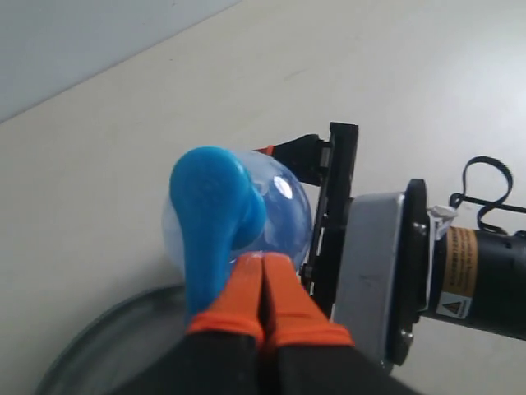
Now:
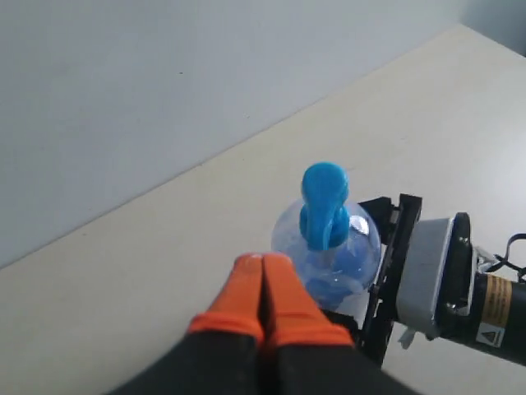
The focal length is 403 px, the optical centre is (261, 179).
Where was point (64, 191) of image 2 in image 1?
out of view
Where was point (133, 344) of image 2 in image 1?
[45, 274]
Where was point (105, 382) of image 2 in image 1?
[12, 318]
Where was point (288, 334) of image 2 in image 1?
on the gripper
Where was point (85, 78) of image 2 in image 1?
out of view
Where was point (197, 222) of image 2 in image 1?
[122, 133]
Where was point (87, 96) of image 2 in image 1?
out of view
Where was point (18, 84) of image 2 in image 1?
out of view
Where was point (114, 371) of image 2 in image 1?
[23, 305]
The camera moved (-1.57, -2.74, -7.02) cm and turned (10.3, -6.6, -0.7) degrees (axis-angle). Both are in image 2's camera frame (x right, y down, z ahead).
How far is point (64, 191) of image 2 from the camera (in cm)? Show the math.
Same point in image 1: out of view, so can't triangulate
Depth by eye ≈ 46.7 cm
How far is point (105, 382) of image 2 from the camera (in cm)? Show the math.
Same point in image 1: (12, 318)
Lens distortion: small
Corrected for the turn = (12, 318) rotated by (-10.3, 6.6, 0.7) degrees = (54, 390)
Disparity in x = 54 − 105 = -51 px
Pixels from centre = 54 − 261 = -207 px
Depth = (focal length × move right − pixels from centre × move ahead) ÷ disparity = (403 × (-1.57) − (-207) × (-7.02)) ÷ (-51) = (-632.71 − 1453.14) ÷ (-51) = -2085.85 ÷ (-51) = 40.9 cm
